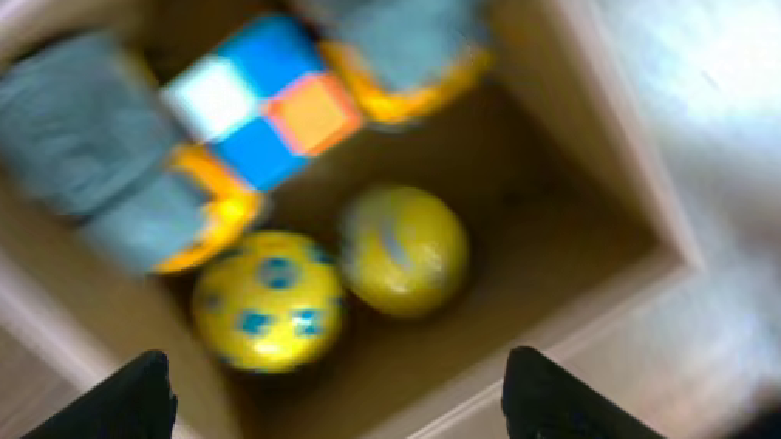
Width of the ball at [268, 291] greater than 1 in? Yep
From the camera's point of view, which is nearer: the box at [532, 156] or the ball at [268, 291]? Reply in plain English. I'd say the ball.
